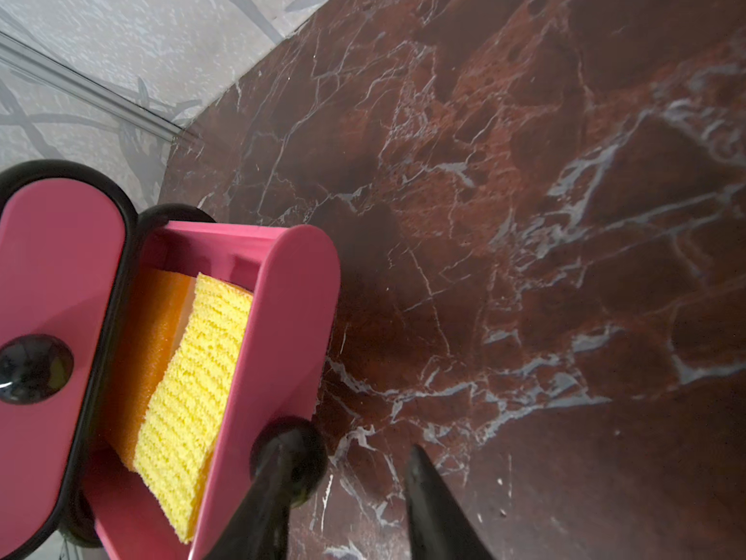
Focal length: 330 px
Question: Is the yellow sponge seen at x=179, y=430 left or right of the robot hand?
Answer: I'd say left.

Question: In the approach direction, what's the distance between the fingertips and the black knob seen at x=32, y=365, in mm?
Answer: Close to 52 millimeters.

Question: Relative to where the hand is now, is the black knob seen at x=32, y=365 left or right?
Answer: The black knob seen at x=32, y=365? left.

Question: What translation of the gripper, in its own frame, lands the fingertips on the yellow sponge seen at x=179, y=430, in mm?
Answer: Shift 87 millimeters to the left, 55 millimeters down and 54 millimeters forward.

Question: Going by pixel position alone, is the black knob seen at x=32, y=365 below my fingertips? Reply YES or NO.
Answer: NO.

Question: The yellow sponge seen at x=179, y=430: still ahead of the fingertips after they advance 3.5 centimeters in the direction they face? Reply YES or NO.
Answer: YES

